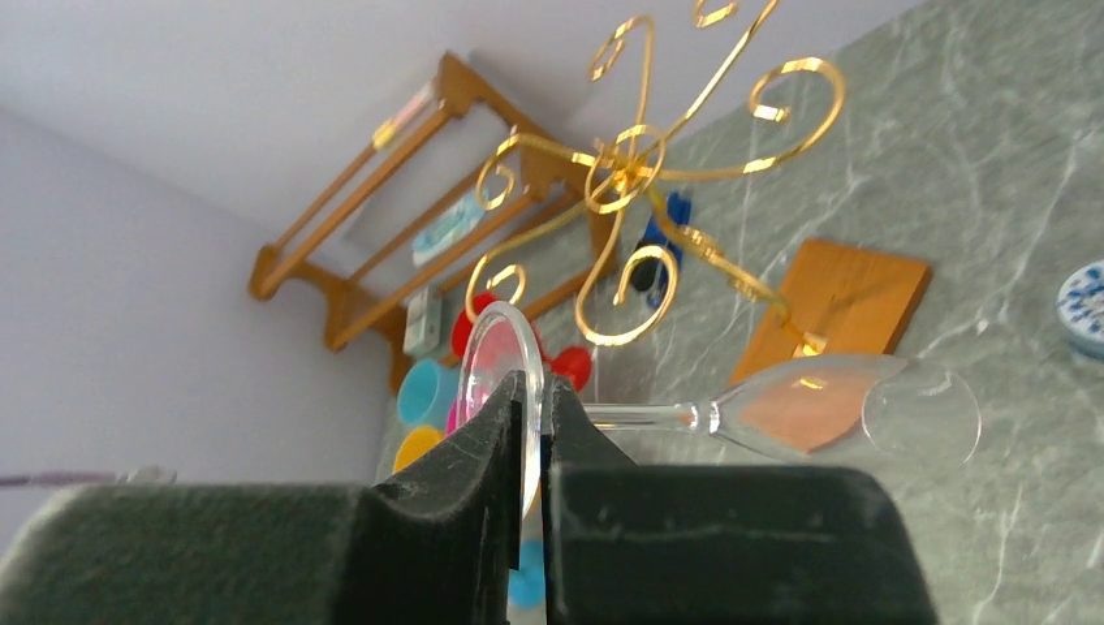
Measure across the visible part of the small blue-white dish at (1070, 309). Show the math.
Real span ≈ 5.3 cm
Edge pixels: (1079, 270), (1079, 350)
Span in pixels = 350 − 270 = 80 px
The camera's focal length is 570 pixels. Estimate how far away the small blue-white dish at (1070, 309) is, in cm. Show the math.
Distance = focal length × real span / span in pixels = 570 × 5.3 / 80 = 37.8 cm
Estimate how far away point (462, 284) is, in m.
1.027
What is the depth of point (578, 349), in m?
0.762
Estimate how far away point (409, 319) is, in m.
1.023
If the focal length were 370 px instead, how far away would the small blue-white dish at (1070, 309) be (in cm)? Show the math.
Distance = focal length × real span / span in pixels = 370 × 5.3 / 80 = 24.5 cm
